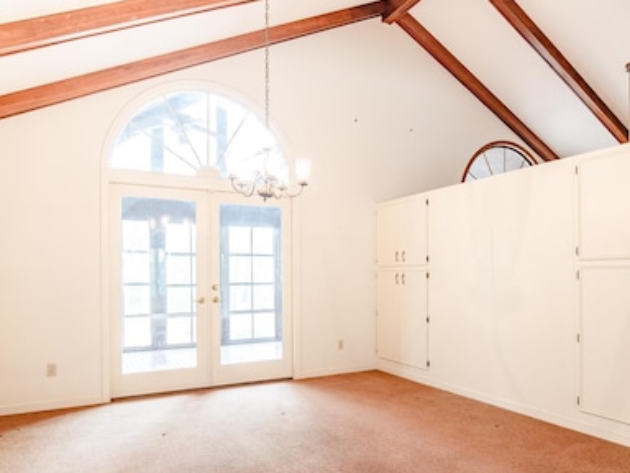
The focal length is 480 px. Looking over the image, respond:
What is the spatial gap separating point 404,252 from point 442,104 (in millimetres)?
2312

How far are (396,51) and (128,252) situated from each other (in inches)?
160

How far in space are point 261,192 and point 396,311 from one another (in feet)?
8.68

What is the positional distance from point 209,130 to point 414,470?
13.1ft

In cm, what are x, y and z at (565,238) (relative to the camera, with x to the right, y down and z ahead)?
(200, 2, 364)

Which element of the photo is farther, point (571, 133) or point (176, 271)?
point (571, 133)

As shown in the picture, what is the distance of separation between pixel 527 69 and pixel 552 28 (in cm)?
67

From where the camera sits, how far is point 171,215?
16.8 ft

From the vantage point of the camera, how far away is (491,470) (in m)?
2.77

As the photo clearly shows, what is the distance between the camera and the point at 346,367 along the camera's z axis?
5703 millimetres

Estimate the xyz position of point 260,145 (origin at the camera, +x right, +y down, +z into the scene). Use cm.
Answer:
(-59, -101, 563)

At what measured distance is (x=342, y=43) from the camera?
6.01 m

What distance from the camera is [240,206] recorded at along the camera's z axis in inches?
214

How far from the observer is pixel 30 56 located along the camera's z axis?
3.79 metres

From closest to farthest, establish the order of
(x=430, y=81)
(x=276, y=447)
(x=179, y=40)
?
(x=276, y=447) → (x=179, y=40) → (x=430, y=81)

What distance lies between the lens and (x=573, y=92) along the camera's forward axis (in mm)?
5645

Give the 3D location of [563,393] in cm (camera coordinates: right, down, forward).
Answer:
(199, 125, 357)

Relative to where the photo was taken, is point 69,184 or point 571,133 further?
point 571,133

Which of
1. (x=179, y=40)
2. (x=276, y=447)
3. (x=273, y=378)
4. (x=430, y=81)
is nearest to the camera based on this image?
(x=276, y=447)

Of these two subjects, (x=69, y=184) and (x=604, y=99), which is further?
(x=604, y=99)

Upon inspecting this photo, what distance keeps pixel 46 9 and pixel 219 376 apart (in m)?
3.52

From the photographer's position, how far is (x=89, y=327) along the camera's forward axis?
468 cm

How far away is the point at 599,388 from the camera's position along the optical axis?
329cm
